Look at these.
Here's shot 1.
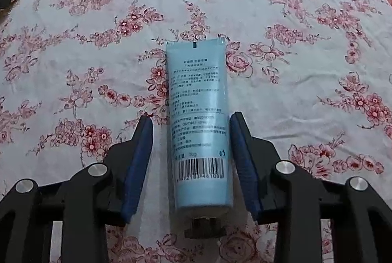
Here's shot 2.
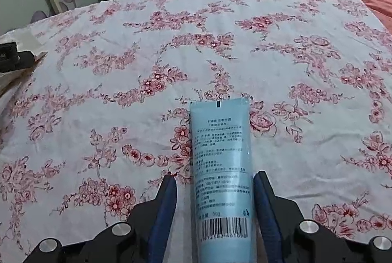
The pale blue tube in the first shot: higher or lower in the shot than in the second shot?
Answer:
higher
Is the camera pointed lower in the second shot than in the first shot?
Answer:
no
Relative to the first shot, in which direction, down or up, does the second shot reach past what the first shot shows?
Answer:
up
